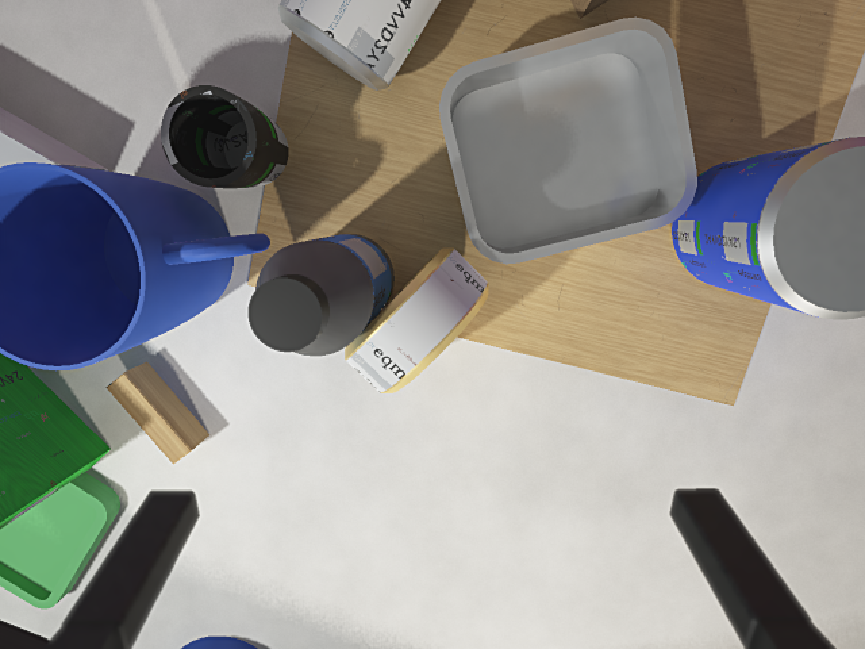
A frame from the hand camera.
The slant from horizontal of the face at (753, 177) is 90°.
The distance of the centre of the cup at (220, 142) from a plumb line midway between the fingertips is 6.1in.
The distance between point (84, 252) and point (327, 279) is 7.5in.
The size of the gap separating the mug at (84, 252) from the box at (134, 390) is 1.2in.
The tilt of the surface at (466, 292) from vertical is 38°.
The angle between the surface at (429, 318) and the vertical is 72°.
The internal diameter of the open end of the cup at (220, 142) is 1.6in.
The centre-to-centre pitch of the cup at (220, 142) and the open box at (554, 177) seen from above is 7.1in.
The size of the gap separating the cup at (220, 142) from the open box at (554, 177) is 3.6in.
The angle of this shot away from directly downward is 12°.
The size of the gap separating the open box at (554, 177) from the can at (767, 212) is 0.3in.
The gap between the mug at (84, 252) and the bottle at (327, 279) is 0.5in.
